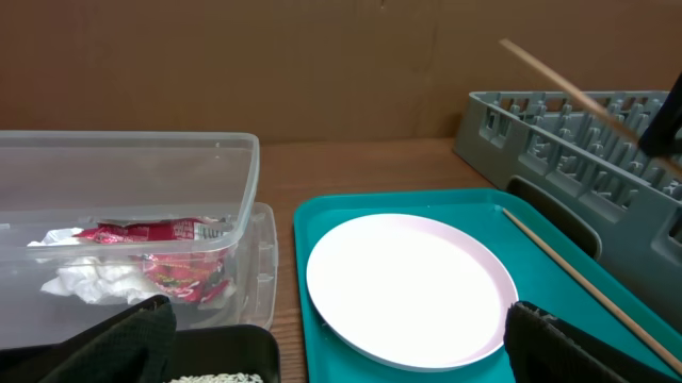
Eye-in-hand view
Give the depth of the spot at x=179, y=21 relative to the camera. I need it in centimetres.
Approx. 48.8 cm

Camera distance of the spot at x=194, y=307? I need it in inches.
Approx. 9.9 in

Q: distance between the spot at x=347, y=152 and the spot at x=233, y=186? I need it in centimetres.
Approx. 24.8 cm

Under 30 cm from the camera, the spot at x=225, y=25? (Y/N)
N

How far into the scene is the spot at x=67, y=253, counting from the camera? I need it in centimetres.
Approx. 20.4 cm

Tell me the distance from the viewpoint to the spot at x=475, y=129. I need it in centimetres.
Approx. 56.5 cm

